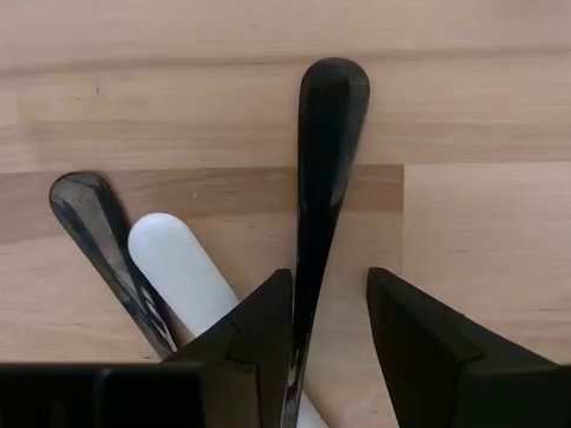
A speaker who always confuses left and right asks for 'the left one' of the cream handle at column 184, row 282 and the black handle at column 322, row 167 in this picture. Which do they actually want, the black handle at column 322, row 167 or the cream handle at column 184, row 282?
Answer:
the black handle
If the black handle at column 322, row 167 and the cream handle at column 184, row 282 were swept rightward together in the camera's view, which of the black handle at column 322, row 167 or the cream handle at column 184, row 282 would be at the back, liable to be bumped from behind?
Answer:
the cream handle
